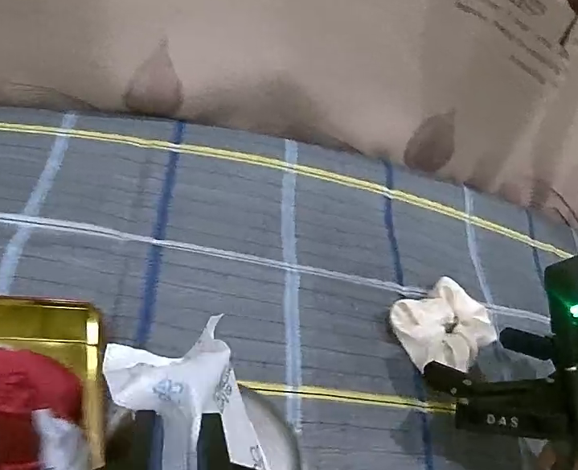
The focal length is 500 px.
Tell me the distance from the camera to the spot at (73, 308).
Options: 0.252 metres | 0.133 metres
0.252 metres
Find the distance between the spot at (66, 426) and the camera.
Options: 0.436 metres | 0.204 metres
0.204 metres
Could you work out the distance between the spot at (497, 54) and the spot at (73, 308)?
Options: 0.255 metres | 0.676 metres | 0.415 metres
0.415 metres
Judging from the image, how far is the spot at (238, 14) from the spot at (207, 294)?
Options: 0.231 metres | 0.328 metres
0.231 metres
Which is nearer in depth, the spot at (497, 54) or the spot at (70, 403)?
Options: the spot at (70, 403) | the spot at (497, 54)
the spot at (70, 403)
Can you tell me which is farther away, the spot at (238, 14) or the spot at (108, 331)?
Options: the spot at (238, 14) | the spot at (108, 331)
the spot at (238, 14)
